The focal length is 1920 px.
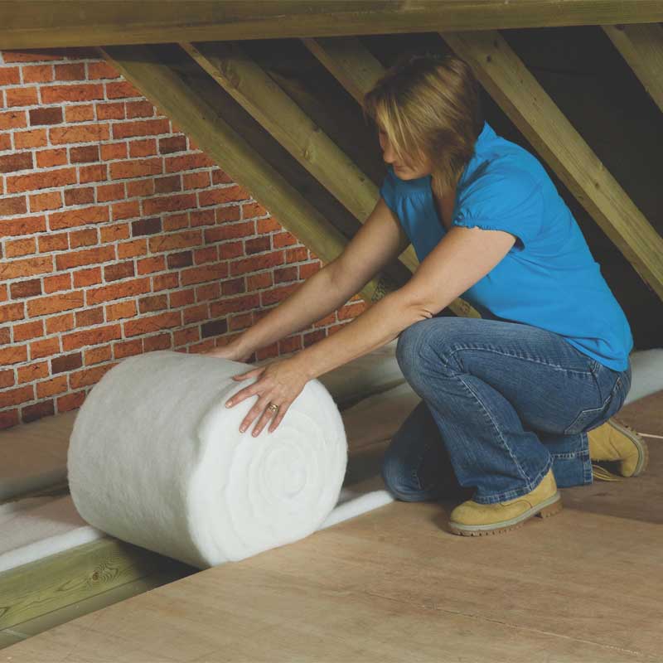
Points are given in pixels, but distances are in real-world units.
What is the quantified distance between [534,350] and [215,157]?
8.17 ft

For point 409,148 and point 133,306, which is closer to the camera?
point 409,148

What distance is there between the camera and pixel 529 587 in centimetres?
364

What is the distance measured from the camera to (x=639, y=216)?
5380mm

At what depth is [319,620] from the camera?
3.44 metres

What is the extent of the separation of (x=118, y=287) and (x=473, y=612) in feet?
10.7

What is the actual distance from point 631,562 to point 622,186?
2.00 meters

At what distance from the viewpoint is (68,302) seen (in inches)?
247

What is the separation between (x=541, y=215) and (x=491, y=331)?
0.27 meters

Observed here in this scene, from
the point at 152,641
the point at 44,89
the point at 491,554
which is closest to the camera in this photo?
the point at 152,641

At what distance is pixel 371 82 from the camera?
5239mm

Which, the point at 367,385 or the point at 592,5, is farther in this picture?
the point at 367,385

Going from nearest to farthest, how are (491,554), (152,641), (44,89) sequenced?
(152,641), (491,554), (44,89)

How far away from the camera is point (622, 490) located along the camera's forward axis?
464 cm

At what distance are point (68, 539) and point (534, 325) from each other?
1.15 m

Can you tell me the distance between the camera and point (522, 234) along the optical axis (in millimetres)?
4023

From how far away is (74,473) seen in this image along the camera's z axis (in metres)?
4.23

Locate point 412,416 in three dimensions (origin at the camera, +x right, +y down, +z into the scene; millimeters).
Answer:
(197, 207, 4671)

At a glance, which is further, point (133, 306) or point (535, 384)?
point (133, 306)

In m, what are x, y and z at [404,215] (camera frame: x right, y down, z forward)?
(0.17, -0.27, 4.49)

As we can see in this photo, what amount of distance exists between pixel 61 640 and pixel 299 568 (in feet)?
2.09

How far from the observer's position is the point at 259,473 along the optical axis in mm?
3943

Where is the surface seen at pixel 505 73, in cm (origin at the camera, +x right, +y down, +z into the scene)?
(43, -64, 475)
